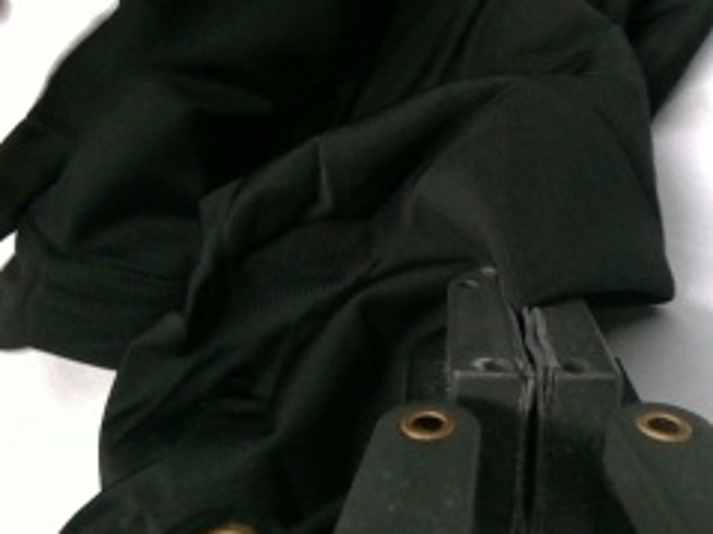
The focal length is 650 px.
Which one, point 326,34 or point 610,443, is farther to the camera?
point 326,34

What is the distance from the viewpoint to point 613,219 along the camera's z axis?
0.109 meters

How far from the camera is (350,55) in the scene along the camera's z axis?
7.80 inches

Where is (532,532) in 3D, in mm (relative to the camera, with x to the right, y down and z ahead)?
(23, 34, 81)

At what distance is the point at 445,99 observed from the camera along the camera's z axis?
15.1cm

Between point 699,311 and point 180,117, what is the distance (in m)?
0.150

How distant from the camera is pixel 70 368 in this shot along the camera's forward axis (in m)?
0.236

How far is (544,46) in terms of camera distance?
16.3 centimetres

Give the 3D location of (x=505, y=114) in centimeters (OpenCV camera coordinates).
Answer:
(3.1, -3.2, 13.3)

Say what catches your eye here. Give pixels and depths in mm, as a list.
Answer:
- garment (404,210): 162 mm

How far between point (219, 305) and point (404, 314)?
6.0 cm

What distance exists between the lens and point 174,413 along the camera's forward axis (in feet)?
0.576

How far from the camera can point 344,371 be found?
0.485ft

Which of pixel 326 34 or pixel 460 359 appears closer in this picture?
pixel 460 359

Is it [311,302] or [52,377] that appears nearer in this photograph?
[311,302]

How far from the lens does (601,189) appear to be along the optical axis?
0.115 meters

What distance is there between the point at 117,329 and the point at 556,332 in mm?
157

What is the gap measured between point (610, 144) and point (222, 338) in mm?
110
